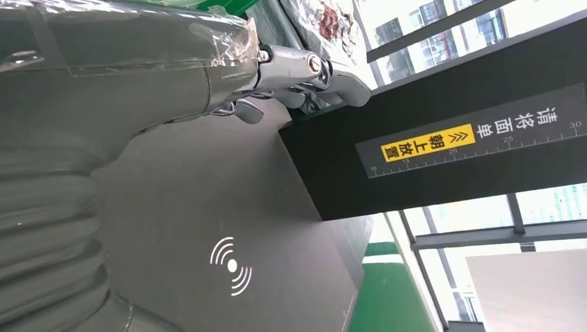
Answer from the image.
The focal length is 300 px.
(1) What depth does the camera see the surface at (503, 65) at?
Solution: 0.270 metres
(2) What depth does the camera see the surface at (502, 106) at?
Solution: 0.285 metres
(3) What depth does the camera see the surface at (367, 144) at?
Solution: 0.360 metres
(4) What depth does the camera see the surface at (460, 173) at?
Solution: 0.330 metres
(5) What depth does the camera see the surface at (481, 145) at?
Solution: 0.308 metres
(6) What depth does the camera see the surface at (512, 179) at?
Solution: 0.311 metres
